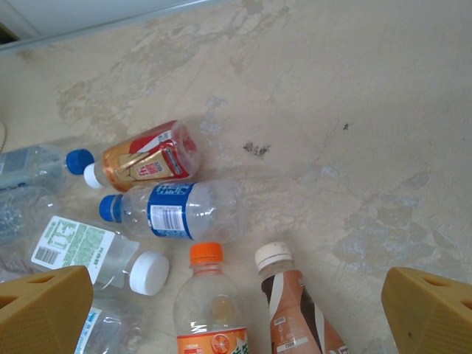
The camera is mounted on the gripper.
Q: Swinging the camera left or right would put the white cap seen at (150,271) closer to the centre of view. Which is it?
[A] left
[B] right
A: A
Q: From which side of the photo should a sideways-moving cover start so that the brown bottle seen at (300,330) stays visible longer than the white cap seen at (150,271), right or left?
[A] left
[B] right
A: A
